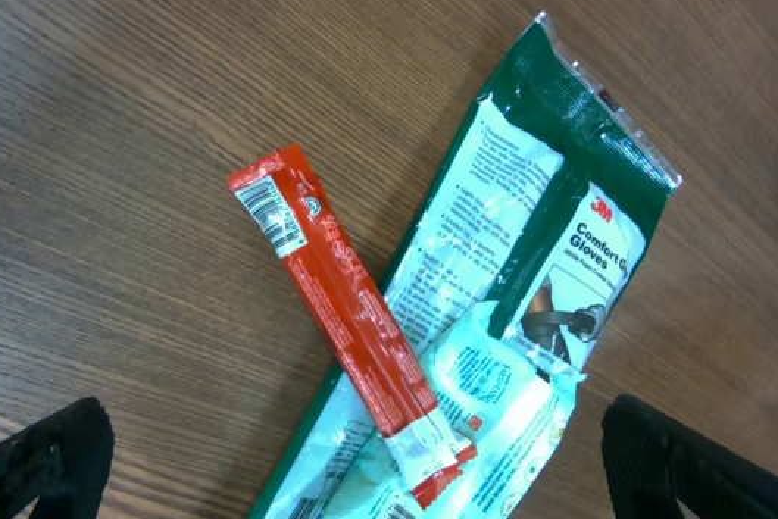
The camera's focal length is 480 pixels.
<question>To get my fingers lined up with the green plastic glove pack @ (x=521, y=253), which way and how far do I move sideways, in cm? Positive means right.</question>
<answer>7.8</answer>
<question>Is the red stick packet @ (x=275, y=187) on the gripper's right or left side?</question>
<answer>left</answer>
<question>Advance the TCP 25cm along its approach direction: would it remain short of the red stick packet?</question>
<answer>nope</answer>
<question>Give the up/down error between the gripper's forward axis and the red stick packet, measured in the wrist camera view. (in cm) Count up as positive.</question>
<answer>1.2</answer>
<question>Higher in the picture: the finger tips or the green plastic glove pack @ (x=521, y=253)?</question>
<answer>the green plastic glove pack @ (x=521, y=253)</answer>
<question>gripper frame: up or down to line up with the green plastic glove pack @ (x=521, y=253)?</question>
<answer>down</answer>
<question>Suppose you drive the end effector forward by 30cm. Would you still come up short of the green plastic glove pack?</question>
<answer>nope</answer>
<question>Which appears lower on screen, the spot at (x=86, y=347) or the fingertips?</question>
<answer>the fingertips</answer>
